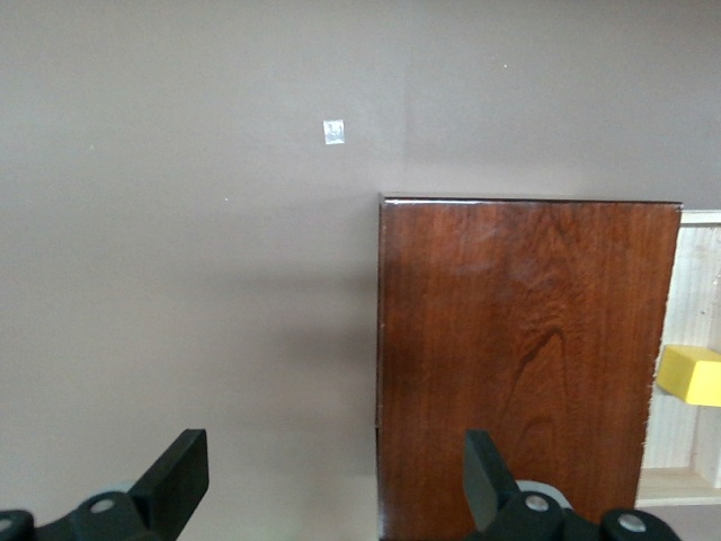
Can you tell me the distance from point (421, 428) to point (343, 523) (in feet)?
1.223

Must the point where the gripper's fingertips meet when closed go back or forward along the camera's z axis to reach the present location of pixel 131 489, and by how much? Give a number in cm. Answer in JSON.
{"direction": "back", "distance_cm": 5.0}

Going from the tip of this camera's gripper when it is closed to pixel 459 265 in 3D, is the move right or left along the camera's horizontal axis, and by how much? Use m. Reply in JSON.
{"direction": "right", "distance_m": 0.093}

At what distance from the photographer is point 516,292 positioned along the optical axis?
0.385 meters

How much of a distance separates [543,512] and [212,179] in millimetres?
557

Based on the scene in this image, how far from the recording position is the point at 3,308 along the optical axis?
1.992 ft

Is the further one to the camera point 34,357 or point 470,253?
point 34,357

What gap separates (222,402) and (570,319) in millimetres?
486

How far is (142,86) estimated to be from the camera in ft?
1.790

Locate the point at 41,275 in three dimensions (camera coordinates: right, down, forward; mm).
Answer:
(-446, 0, 597)

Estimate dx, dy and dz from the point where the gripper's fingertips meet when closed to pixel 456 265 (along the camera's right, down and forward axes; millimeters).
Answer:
(91, -71, 215)

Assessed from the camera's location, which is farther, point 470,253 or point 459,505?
point 459,505

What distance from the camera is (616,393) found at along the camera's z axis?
15.96 inches

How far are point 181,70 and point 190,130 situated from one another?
0.236 feet

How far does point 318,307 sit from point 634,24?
533mm

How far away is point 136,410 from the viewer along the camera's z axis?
0.639m

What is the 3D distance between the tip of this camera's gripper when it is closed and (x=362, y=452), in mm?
529

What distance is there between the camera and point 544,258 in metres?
0.379

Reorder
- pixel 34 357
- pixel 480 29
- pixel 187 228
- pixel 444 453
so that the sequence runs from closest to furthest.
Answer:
1. pixel 444 453
2. pixel 480 29
3. pixel 187 228
4. pixel 34 357

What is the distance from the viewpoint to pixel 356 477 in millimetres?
662

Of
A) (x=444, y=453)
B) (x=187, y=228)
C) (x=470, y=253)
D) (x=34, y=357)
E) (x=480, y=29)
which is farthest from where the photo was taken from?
(x=34, y=357)

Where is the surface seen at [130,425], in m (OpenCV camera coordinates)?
(-0.348, 0.223, 0.644)

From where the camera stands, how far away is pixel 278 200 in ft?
1.887

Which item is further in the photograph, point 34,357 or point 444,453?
point 34,357

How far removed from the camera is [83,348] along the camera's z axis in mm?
619

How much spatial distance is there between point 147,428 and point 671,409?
0.705 meters

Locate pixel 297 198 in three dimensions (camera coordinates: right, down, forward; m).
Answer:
(-0.087, -0.100, 0.575)
